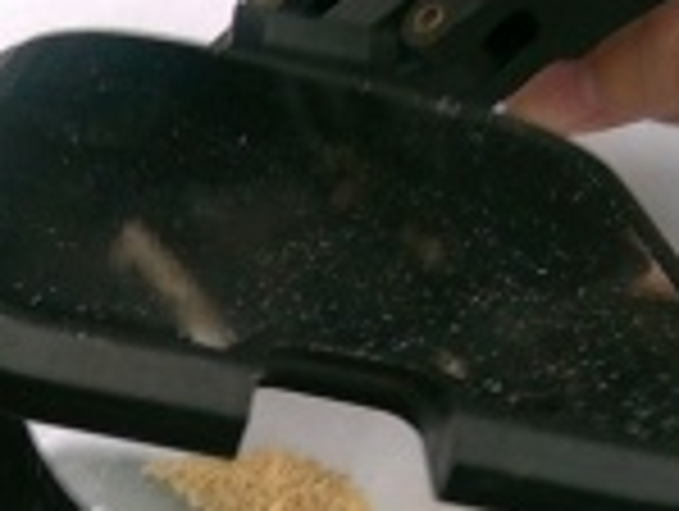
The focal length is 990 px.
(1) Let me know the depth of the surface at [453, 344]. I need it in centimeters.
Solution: 7.5 centimeters
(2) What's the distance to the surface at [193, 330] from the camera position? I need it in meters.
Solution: 0.069 meters
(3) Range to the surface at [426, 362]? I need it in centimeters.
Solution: 7.3 centimeters
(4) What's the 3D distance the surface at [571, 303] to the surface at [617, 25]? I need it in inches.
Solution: 3.6 inches
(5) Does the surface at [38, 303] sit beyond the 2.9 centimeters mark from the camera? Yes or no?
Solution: Yes
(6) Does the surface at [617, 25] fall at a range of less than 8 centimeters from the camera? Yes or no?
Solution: No
